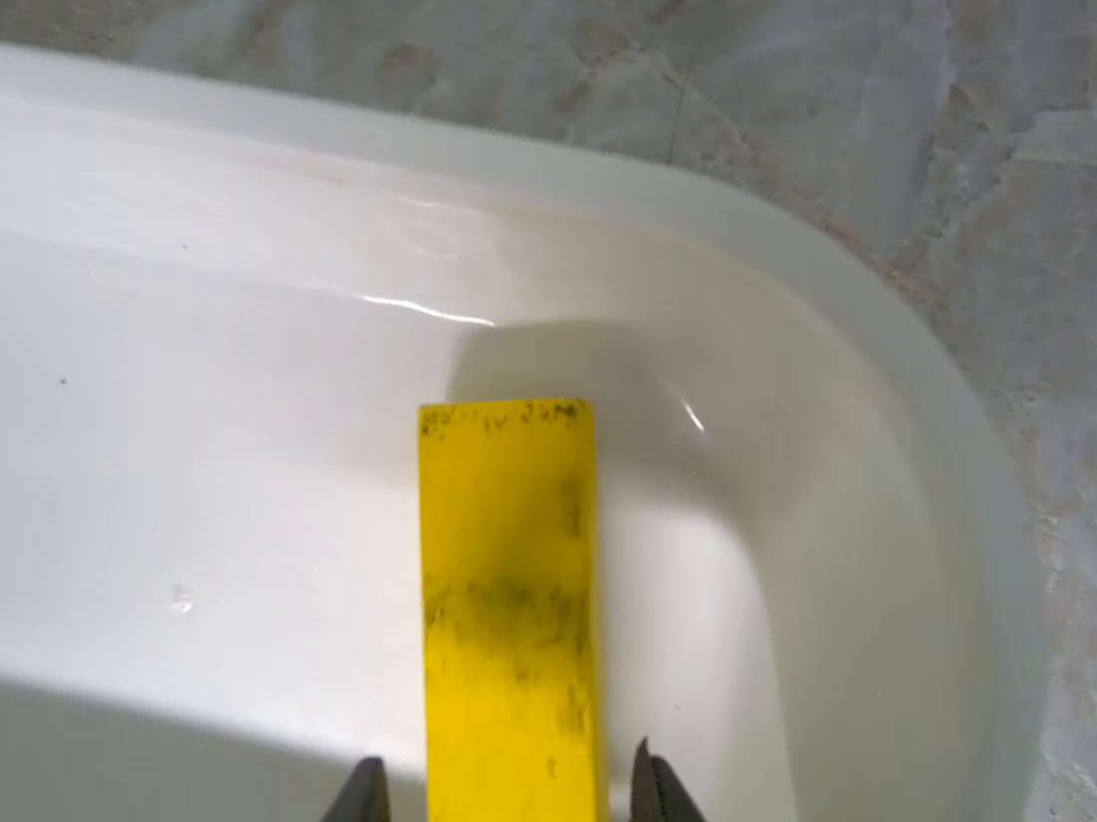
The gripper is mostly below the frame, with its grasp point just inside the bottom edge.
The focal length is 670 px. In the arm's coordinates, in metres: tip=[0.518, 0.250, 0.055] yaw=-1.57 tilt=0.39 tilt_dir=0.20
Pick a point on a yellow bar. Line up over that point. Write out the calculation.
Yellow bar: pixel (512, 611)
Where the gripper would land: (506, 739)
Offset right in the picture ~ 0.001 m
Offset up in the picture ~ 0.020 m
Picture right, in the arm's axes = (cos(yaw), sin(yaw)) = (cos(-1.57), sin(-1.57)) = (0.001, -1.000)
Picture up, in the arm's axes = (-sin(yaw), cos(yaw)) = (1.000, 0.001)
Move = offset right * picture right + offset up * picture up = 0.001 * (0.001, -1.000) + 0.020 * (1.000, 0.001) = (0.020, -0.001) m
New position = tip + move = (0.518, 0.250) + (0.020, -0.001) = (0.538, 0.249) m
Distance to move = sqrt(0.020**2 + (-0.001)**2) = 0.02002 m
Lined up before moving (within 0.02 m)? 0.02002 >= 0.02, so no
